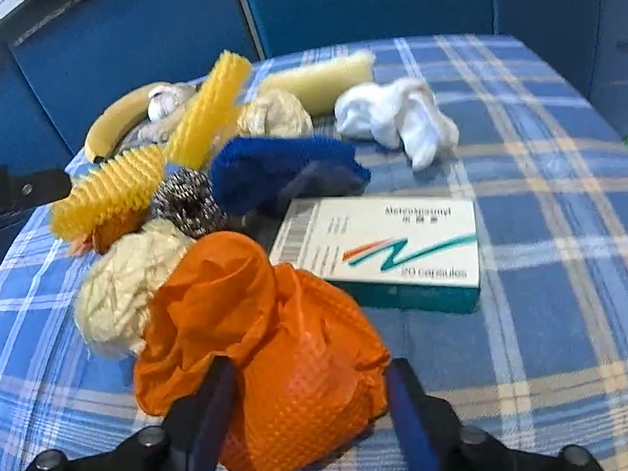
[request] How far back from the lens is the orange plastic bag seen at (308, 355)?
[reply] About 10.4 cm.
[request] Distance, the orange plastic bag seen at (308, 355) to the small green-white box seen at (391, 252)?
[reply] About 6.3 cm, straight-line.
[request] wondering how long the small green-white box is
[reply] 8.8 cm end to end.
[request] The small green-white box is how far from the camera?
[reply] Close to 14.6 cm.
